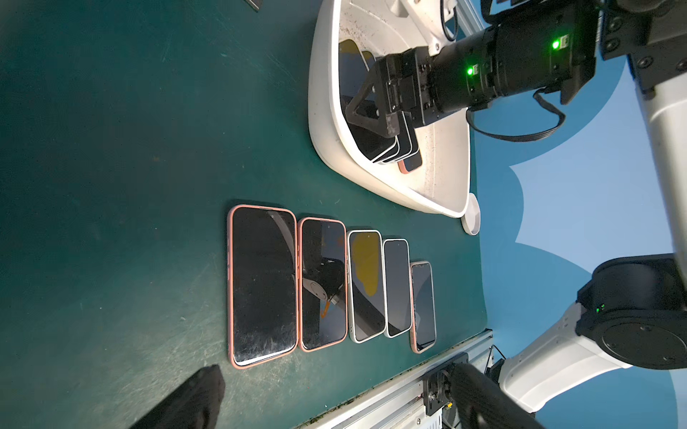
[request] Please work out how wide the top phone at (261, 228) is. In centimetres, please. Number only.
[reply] 7.0
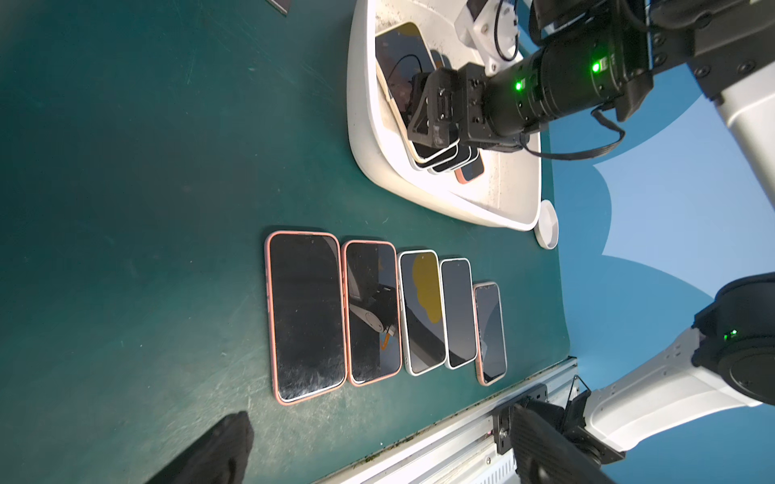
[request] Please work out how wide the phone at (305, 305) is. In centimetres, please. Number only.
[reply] 7.2
